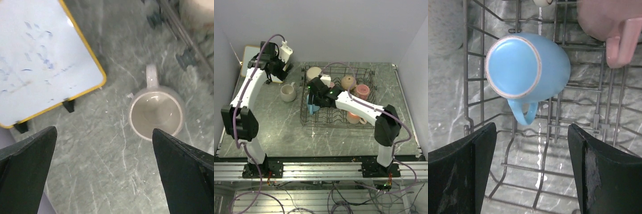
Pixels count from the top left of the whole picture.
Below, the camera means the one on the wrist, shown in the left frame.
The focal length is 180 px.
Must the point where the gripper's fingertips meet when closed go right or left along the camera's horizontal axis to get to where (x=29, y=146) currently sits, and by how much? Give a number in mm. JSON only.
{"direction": "left", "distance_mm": 43}

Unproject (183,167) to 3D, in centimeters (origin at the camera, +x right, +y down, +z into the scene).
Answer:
(4.1, 3.3, 9.5)

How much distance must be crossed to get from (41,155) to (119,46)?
300 millimetres

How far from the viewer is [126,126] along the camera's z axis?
0.368 meters

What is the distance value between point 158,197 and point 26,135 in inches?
13.64

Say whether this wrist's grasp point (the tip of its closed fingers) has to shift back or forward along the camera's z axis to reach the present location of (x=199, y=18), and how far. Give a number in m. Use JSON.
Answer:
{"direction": "forward", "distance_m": 0.081}

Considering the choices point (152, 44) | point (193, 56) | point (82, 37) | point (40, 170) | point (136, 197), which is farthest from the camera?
point (136, 197)

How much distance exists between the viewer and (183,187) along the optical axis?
0.305ft

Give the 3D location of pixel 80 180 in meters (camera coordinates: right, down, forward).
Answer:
(-0.063, 0.176, 0.412)

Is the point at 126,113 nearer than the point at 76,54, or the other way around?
the point at 76,54

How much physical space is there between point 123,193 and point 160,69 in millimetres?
275

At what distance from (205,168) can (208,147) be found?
292 millimetres

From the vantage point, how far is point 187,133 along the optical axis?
1.093 feet

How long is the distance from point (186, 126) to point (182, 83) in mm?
82

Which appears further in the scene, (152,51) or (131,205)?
(131,205)

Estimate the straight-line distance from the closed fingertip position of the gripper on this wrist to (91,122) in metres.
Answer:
0.245

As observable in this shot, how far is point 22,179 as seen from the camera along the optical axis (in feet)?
0.284

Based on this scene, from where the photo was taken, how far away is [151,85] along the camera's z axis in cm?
27.2

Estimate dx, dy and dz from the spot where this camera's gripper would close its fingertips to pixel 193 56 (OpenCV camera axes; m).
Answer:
(0.126, -0.094, 0.106)

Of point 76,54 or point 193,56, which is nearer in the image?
point 193,56

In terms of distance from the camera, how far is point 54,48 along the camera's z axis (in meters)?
0.311

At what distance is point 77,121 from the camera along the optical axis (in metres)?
0.401

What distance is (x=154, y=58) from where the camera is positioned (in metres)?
0.340

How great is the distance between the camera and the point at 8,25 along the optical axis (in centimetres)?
29.0

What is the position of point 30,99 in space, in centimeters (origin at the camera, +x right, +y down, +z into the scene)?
(-16.6, -1.6, 37.8)

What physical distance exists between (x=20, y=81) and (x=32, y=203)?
0.304 metres

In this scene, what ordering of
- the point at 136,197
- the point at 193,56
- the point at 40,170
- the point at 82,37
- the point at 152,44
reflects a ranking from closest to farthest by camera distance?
the point at 40,170, the point at 193,56, the point at 82,37, the point at 152,44, the point at 136,197
